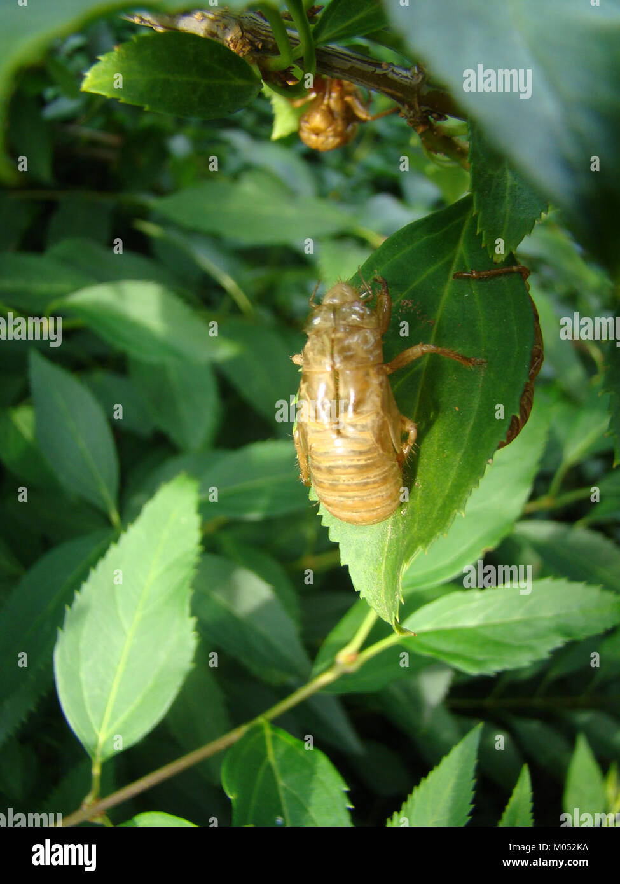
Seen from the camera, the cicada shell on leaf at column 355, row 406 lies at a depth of 104 millimetres.
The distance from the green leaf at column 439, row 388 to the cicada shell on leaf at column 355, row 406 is 11 millimetres.
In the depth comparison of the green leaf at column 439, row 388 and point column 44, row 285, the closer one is the green leaf at column 439, row 388.
